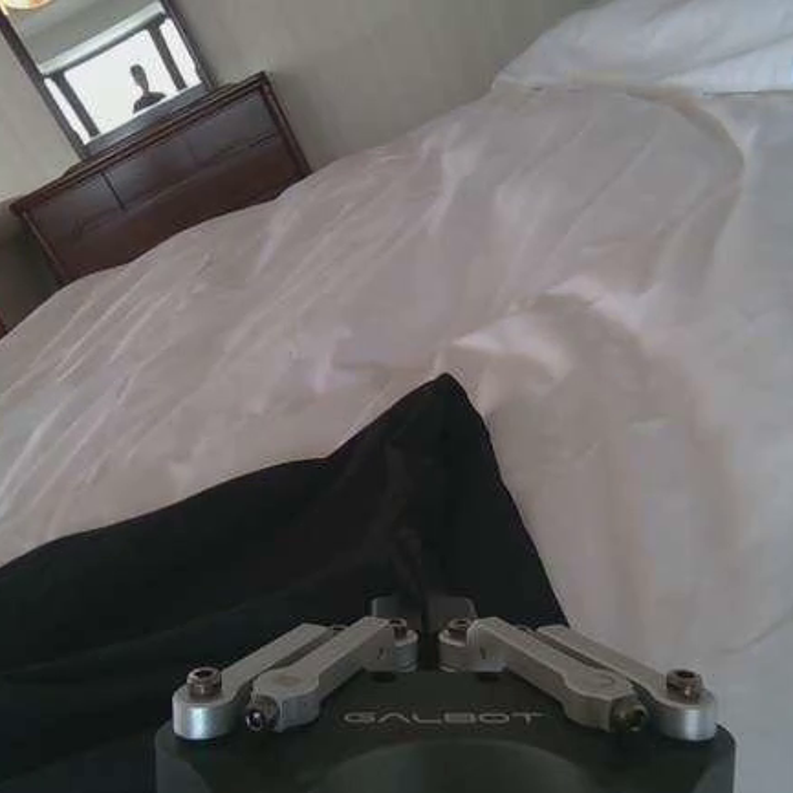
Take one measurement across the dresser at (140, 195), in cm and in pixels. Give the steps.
Real size ≈ 112.4 cm
Opposite edges: (41, 245), (286, 123)
Size in the image = √((286 - 41)² + (245 - 123)²) = 274 px
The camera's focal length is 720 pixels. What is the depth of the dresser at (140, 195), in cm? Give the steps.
Depth = focal length × real size / size in the image = 720 × 112.4 / 274 = 295.4 cm
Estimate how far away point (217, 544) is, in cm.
35.6
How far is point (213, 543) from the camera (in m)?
0.356
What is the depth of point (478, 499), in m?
0.320
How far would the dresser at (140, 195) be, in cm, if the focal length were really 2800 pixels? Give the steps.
Depth = focal length × real size / size in the image = 2800 × 112.4 / 274 = 1148.6 cm
